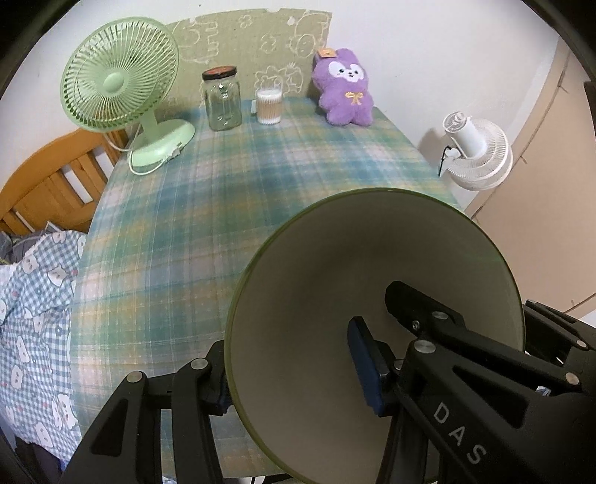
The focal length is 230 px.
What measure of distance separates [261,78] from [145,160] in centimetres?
34.5

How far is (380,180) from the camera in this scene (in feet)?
1.215

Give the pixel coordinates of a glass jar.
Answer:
[223,99]

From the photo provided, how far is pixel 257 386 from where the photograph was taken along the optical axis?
74 millimetres

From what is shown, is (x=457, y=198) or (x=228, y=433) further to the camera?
(x=457, y=198)

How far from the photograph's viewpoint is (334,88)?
403 mm

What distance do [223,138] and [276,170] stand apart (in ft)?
0.532

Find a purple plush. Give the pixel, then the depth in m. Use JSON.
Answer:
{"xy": [344, 93], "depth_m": 0.404}

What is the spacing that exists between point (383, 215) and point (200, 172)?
35.5cm

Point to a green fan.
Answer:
(119,97)

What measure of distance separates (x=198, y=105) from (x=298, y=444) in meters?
0.665

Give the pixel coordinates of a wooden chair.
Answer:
(48, 185)

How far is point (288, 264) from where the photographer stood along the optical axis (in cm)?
9.6

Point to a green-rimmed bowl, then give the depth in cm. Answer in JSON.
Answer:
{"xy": [354, 290], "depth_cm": 12.2}

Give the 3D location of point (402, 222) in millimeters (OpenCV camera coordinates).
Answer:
(50, -18, 104)

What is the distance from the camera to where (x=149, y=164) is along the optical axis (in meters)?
0.363

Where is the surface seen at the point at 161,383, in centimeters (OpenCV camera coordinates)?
(-5.2, 4.6, 6.5)

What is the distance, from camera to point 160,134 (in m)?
0.382

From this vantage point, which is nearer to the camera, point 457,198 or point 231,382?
point 231,382

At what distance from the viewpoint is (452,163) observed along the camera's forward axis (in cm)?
61.3

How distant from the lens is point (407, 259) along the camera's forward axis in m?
0.114

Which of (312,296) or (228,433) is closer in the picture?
(312,296)

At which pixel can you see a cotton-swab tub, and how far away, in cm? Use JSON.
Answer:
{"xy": [268, 106], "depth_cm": 40.1}
